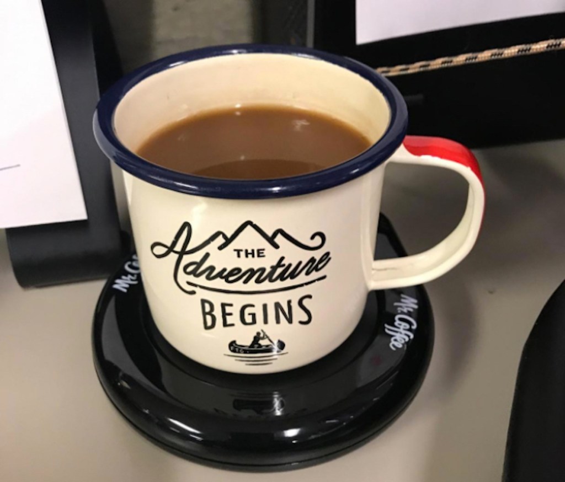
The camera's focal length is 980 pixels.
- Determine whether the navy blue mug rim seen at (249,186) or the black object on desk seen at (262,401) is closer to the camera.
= navy blue mug rim
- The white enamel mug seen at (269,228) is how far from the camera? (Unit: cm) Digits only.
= 28.2
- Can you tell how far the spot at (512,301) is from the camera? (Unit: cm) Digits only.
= 36.7
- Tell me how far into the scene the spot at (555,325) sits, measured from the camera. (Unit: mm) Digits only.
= 291
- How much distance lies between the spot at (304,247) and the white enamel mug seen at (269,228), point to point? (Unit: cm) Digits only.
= 1.4
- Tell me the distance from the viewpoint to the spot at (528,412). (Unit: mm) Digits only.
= 279
